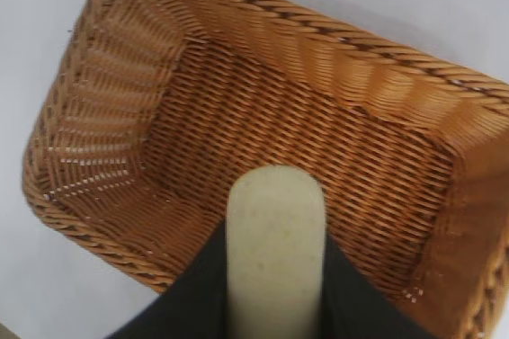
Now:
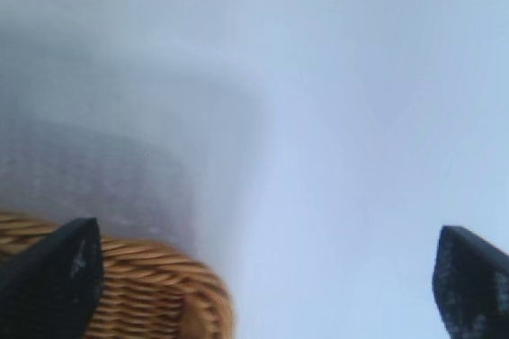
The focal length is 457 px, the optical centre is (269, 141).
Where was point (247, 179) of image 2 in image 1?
out of view
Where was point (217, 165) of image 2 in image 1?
[501, 54]
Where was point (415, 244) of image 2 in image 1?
out of view
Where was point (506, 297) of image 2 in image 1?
on the gripper
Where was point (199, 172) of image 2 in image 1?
[481, 58]
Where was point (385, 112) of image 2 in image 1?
out of view
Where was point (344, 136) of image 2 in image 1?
out of view
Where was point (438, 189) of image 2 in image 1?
out of view
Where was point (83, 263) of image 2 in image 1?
on the gripper
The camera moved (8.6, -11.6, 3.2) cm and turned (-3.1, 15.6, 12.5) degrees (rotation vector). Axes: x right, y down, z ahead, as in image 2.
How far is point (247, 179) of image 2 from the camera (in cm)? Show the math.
Same point in image 1: out of view, so can't triangulate
Estimated depth ≈ 30.9 cm
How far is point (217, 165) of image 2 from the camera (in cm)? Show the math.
Same point in image 1: (501, 54)
Lens distortion: small
Without the rotation = (501, 54) rotated by (3.1, -15.6, -12.5) degrees = (339, 5)
Disparity in y = 5 - 165 = -160 px
Pixels from centre = 5 - 141 = -136 px
Depth = (focal length × move down - pixels from centre × move ahead) / disparity = (457 × (-11.6) - (-136) × 3.2) / (-160) = (-5301.2 - (-435.2)) / (-160) = -4866 / (-160) = 30.4 cm
